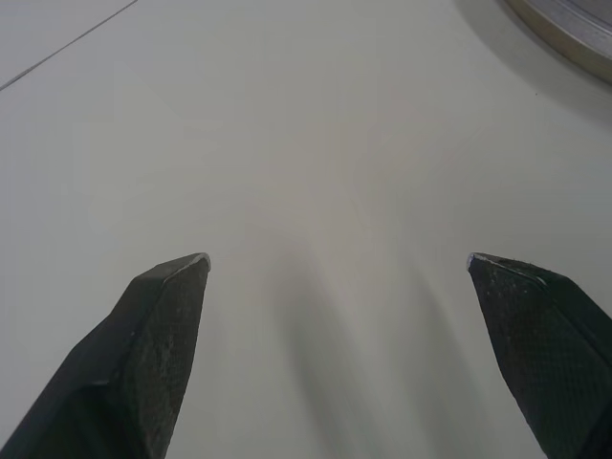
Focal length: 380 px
1. depth from camera for the spot at (574, 19)
Reply in plain English.
The camera is separated from the spot at (574, 19) by 15.2 centimeters.
2. i need the depth for the spot at (504, 295)
Reply in plain English.
Seen from the camera, the spot at (504, 295) lies at a depth of 8.4 centimeters.
3. Would you say the spot at (286, 315) lies more than 20 centimeters from where the camera is? Reply YES or NO.
NO.
4. The spot at (160, 428): less than 9 centimeters from camera? Reply YES or NO.
YES.
5. How far away from the viewer does the spot at (280, 306) sit? Reply in plain English.
In camera coordinates, the spot at (280, 306) has a depth of 14.8 centimeters.
